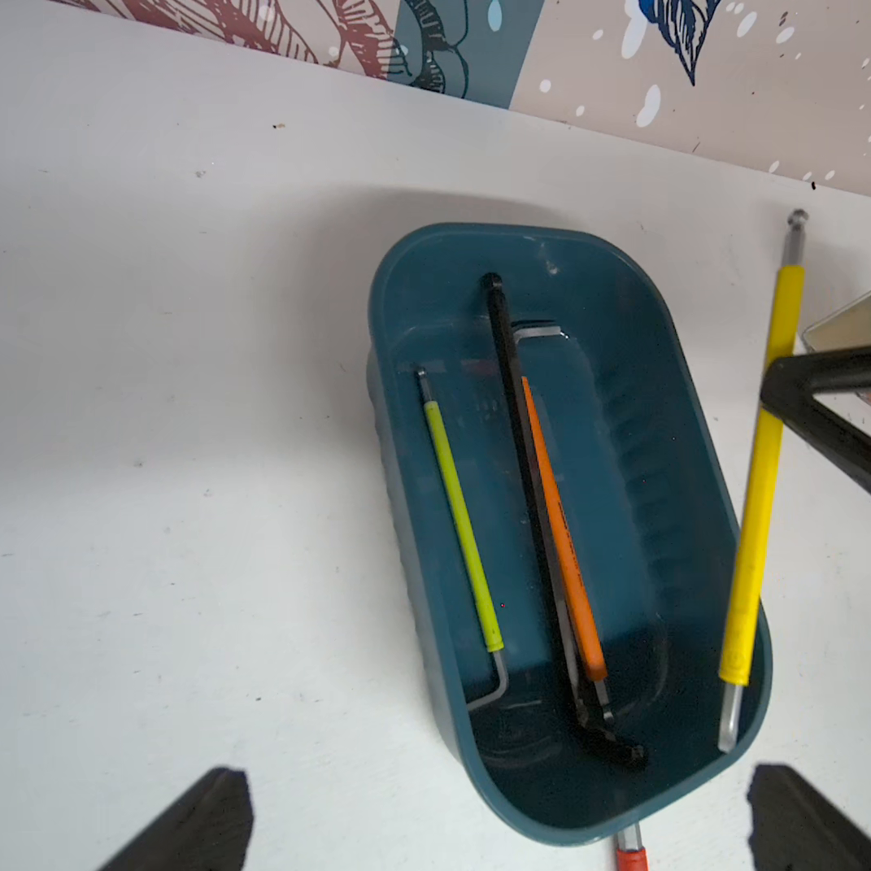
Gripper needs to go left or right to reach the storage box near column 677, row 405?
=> right
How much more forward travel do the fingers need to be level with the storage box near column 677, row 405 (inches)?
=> 8.4 inches
